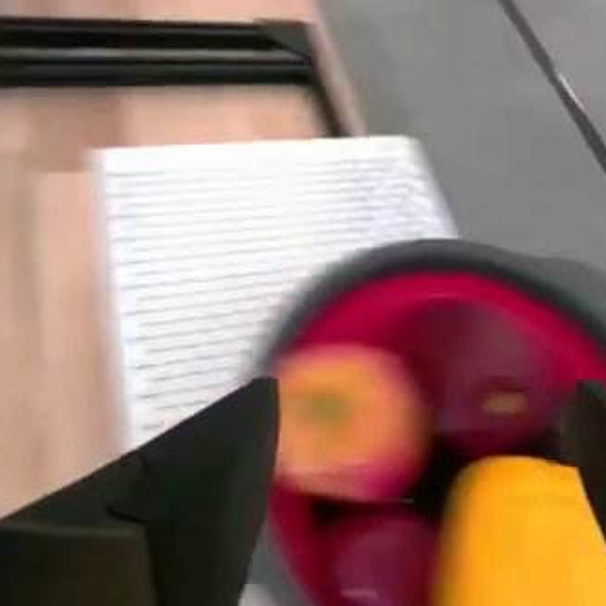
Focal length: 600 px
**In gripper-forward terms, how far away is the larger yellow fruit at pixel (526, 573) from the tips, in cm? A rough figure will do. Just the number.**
4

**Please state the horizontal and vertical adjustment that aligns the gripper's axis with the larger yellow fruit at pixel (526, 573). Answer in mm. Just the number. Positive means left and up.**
[-35, -78]

